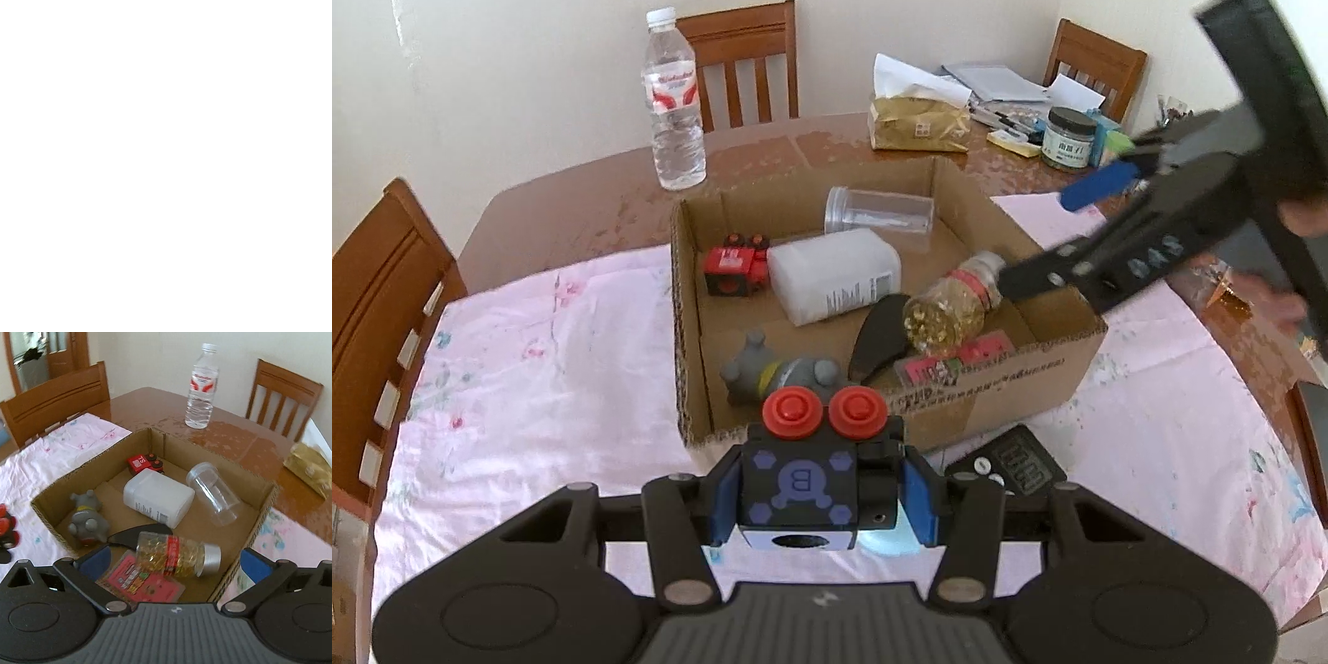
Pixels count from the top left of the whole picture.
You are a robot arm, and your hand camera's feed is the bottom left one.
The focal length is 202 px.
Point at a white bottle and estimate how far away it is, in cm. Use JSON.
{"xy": [159, 499], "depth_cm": 26.4}
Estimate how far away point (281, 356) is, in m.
0.78
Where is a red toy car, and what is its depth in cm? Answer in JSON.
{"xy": [144, 463], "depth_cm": 32.9}
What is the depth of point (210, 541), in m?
0.27
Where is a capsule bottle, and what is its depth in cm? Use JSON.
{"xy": [178, 556], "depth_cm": 20.4}
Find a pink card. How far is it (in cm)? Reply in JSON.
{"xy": [140, 582], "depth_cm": 22.2}
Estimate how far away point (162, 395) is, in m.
0.63
